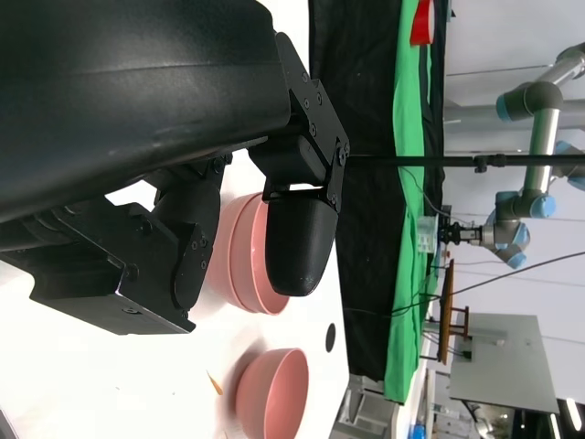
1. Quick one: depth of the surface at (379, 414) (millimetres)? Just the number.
3649
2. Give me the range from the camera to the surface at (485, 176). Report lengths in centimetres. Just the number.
195.1
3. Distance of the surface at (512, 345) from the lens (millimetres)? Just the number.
1576
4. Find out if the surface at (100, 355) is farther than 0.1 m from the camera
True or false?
True.
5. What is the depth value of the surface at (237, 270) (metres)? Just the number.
0.315
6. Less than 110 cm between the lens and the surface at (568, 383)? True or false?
False.
